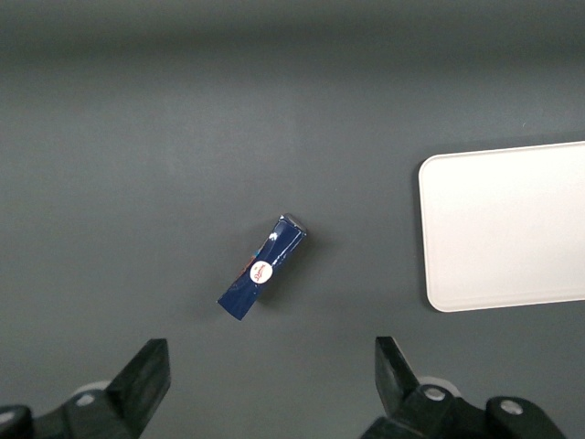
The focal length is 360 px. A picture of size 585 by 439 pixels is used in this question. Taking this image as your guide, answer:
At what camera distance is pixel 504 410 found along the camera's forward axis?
94mm

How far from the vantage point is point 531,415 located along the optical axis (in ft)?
0.301

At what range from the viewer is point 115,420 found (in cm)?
8.8

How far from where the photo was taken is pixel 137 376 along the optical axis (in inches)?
4.74

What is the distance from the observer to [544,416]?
0.093m

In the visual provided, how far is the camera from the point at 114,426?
0.085 metres

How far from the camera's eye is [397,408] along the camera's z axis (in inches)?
4.20
